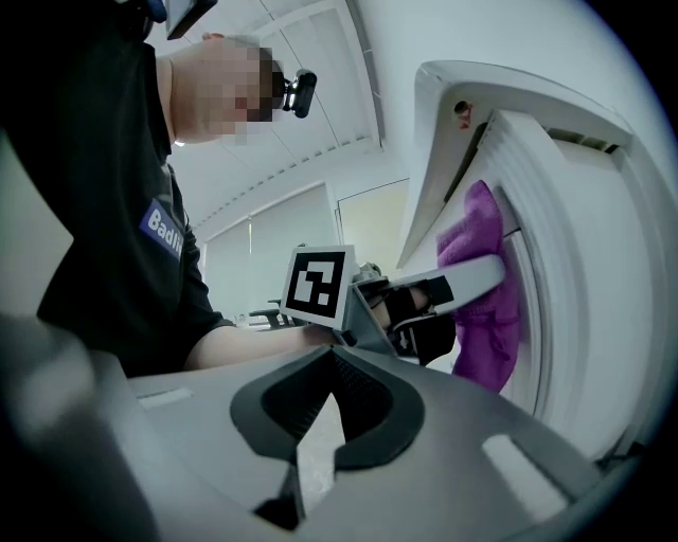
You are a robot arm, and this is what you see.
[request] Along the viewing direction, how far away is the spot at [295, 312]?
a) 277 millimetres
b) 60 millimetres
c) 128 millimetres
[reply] c
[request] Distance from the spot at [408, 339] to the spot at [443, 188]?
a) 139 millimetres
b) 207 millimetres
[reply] b
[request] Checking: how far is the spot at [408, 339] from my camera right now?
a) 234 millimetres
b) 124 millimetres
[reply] b
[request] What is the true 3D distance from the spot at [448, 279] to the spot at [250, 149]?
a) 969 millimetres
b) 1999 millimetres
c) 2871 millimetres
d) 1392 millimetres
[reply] c
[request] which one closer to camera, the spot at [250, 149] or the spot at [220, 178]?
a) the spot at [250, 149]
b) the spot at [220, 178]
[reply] a
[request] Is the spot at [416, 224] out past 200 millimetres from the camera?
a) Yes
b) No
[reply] a
